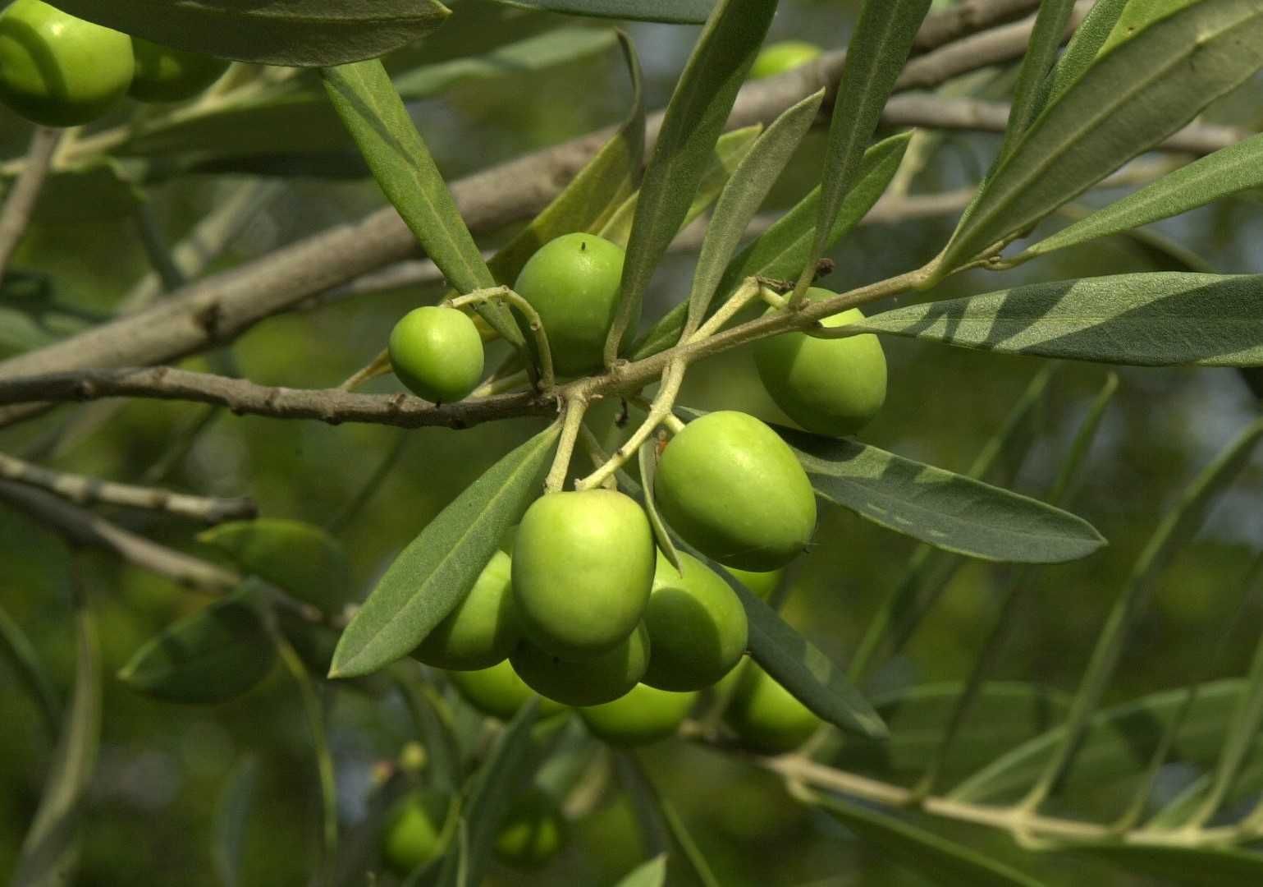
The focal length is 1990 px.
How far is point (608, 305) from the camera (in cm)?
27.7
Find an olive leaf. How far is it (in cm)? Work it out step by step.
Location: (443, 561)
Opposite edges: (342, 675), (560, 429)
Size in pixels = sqrt((560 - 342)**2 + (675 - 429)**2) = 329 px
Physical size ~ 4.2 cm
Distance = focal length * physical size / size in pixels = 1990 * 4.2 / 329 = 25.4 cm
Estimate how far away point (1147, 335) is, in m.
0.254
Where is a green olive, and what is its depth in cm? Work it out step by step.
Location: (581, 572)
Opposite edges: (566, 656), (599, 489)
Size in pixels = sqrt((599 - 566)**2 + (656 - 489)**2) = 170 px
Physical size ~ 2.1 cm
Distance = focal length * physical size / size in pixels = 1990 * 2.1 / 170 = 24.6 cm
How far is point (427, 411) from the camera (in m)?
0.268
